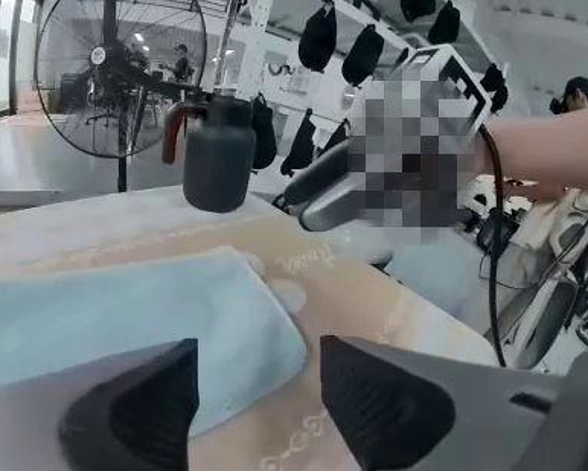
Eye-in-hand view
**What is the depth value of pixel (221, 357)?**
20.2 centimetres.

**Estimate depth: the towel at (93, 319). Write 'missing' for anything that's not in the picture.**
17.1 centimetres.

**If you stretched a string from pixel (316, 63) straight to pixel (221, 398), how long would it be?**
99.6 centimetres.

